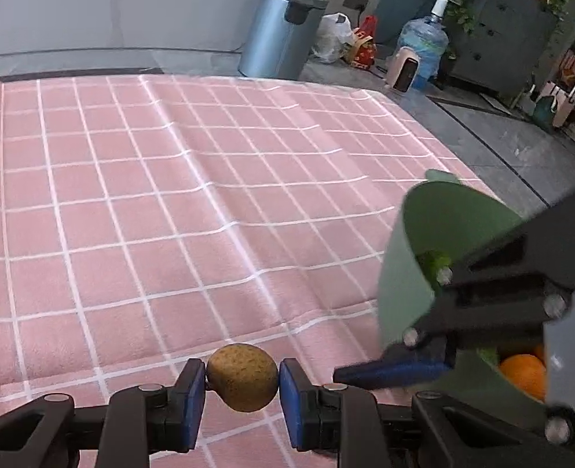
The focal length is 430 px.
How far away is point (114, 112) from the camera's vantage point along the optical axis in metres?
0.372

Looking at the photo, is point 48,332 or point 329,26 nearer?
point 48,332

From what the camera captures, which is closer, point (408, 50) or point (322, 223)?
point (322, 223)

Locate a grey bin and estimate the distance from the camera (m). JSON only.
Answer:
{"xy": [283, 31], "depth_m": 1.413}

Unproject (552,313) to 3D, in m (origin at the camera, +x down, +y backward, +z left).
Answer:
(0.023, -0.115, -0.083)

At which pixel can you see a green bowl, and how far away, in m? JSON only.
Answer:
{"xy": [431, 244], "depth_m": 0.327}

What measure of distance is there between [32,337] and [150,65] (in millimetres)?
1413

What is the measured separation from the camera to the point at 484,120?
2.396 metres

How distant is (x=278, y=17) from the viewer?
54.46 inches

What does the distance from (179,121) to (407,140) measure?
31.1cm

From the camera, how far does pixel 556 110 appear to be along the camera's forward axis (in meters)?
3.124

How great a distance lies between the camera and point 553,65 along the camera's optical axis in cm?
341.9

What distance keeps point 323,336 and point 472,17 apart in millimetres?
2615

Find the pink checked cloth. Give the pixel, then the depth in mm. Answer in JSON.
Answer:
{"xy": [72, 228], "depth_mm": 255}

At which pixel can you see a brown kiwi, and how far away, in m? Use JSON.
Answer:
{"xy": [244, 377], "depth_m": 0.149}

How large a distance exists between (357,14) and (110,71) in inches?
58.78

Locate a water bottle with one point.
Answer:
(422, 45)

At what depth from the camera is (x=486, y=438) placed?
80 millimetres

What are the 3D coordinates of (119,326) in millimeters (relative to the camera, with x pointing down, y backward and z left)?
(50, -217, 91)

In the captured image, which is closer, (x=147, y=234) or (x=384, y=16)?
(x=147, y=234)

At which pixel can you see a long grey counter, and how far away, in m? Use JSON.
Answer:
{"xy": [14, 19], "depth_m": 1.114}

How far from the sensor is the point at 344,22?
1903 millimetres

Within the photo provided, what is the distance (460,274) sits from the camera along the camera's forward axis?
15.7cm
